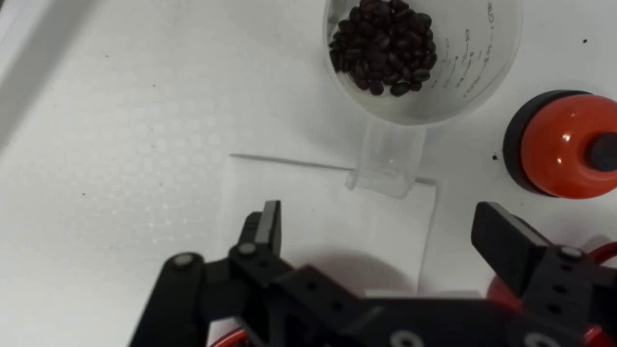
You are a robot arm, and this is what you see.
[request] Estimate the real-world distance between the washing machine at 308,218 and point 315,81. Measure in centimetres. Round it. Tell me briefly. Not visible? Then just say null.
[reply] null
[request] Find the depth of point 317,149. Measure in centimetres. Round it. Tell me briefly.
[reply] About 24 cm.
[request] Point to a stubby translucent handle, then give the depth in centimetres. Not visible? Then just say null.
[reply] 390,159, 24 cm
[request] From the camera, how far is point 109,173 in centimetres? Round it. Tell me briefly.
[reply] It's about 25 cm away.
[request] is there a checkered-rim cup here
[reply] no
